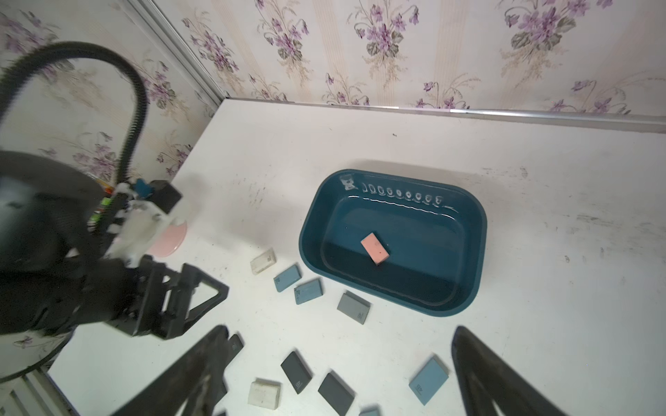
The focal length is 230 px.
Looking at this frame, should the TCP go left to align with the pink eraser at (371, 243)? Return a boolean.
False

Should the TCP slide left or right to align with the black eraser at (295, 369)?
Left.

need the TCP aimed at the black eraser at (295, 369), camera frame up or down?
Down.

Say how far the tool tip is from the white eraser at (264, 393). (in inches)
Roughly 13.0 in.

Approach-axis distance from fingertips to the pink eraser at (371, 243), please. (in inches)
Roughly 9.9 in.

